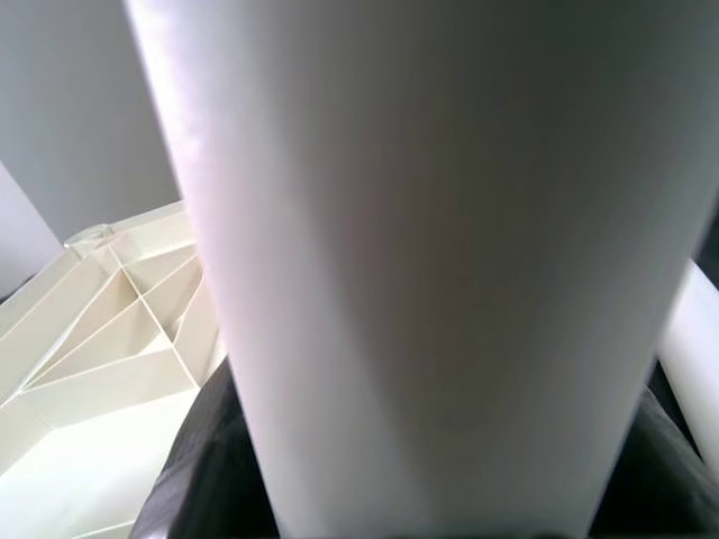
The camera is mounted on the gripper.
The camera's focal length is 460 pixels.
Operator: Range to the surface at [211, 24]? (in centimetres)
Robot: about 3.9 centimetres
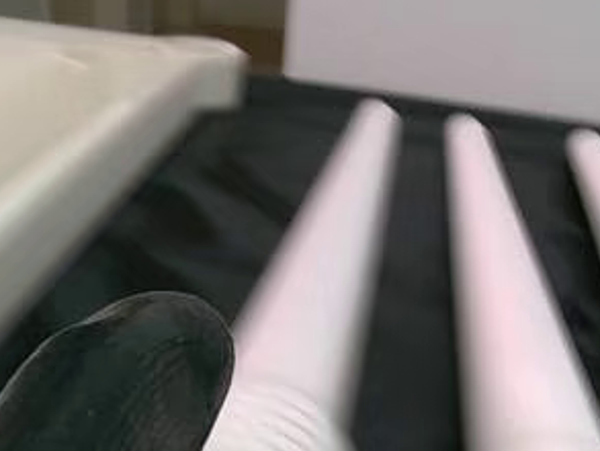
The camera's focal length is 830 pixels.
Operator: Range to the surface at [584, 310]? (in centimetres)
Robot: about 32.9 centimetres
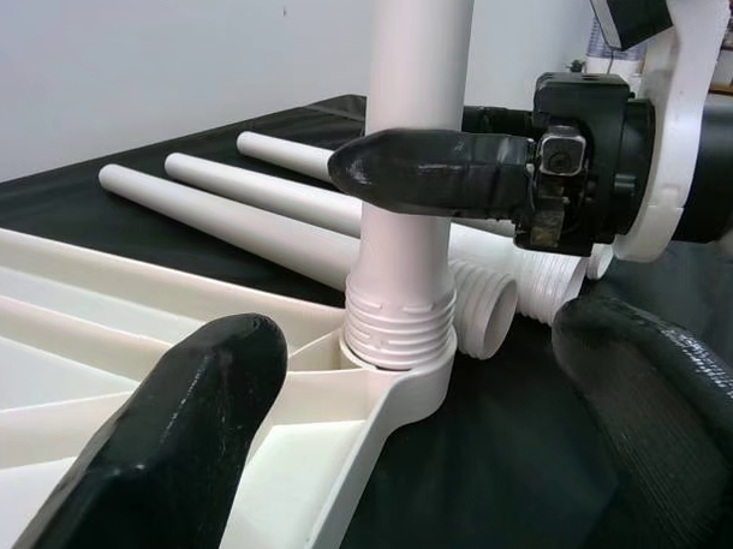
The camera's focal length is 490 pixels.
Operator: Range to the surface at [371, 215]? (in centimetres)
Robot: about 20.3 centimetres
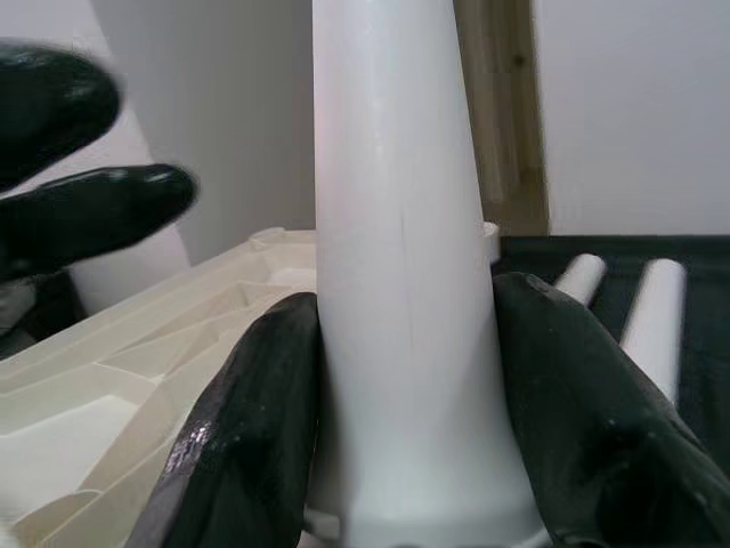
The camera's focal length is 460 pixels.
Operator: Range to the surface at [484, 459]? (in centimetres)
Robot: about 7.4 centimetres
